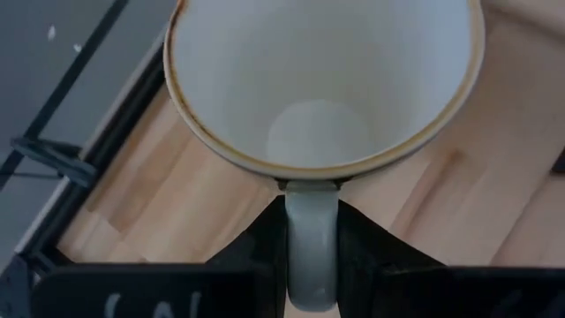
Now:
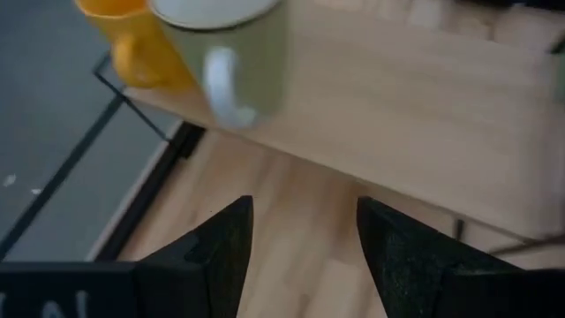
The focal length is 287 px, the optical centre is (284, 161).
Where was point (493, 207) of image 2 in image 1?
out of view
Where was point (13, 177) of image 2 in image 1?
[55, 29]
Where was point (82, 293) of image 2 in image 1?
on the gripper
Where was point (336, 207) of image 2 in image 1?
hidden
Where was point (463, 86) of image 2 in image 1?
out of view
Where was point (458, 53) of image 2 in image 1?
out of view
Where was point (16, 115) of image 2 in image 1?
out of view
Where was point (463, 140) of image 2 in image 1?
out of view
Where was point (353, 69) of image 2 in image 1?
out of view
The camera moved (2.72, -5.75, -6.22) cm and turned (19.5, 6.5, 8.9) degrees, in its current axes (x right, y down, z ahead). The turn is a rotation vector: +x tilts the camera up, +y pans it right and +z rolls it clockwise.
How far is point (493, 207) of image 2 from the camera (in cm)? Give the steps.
In image 1: out of view, so can't triangulate
Estimated depth ≈ 22.5 cm
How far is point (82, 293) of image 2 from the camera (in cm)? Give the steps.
In image 1: it moves with the camera, so can't triangulate
Estimated depth ≈ 3.4 cm
